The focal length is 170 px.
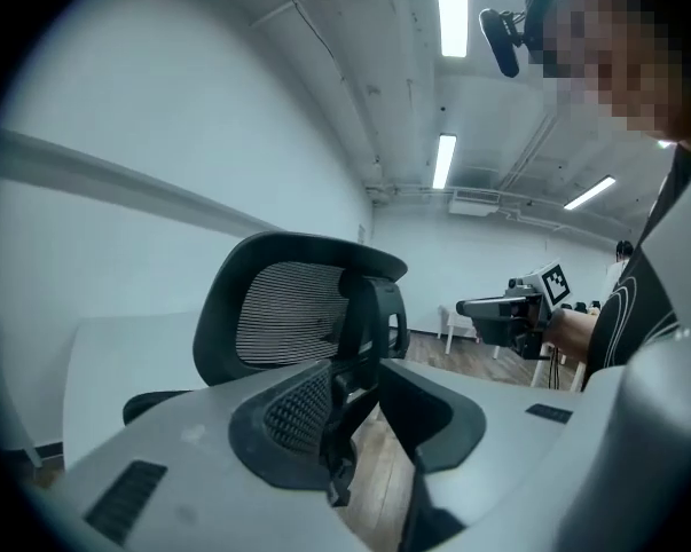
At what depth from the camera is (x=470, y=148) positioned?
1.840 meters

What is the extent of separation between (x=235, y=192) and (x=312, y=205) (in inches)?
34.50

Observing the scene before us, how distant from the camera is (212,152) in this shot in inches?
28.68

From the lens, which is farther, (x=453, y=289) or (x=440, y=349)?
(x=453, y=289)

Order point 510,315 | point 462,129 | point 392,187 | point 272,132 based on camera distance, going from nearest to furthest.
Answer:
1. point 510,315
2. point 272,132
3. point 462,129
4. point 392,187

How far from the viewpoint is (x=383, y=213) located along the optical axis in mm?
3761

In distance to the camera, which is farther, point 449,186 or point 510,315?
point 449,186

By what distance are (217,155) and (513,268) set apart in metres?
4.620

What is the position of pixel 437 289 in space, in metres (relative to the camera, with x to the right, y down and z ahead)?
(1.865, 0.270, 3.254)

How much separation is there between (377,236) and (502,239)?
2715 mm

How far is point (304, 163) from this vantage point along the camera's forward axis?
1.484 meters

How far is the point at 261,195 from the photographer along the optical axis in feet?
3.738

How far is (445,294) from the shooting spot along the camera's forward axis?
3188 mm

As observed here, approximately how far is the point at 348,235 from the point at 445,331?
272.1 centimetres

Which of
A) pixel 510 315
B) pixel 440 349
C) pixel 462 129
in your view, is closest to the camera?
pixel 510 315

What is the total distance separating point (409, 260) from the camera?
11.464 feet

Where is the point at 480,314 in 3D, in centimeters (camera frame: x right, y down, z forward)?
(19.9, 5.7, 21.2)

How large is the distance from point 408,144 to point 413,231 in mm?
1806

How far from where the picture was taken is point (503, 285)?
107.44 inches

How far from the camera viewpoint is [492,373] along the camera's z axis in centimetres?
162.0

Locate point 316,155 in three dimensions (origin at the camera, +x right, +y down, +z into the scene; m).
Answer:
(-0.317, -1.298, 1.631)

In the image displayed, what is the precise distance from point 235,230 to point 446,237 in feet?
11.839

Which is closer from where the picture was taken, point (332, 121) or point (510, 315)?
point (510, 315)
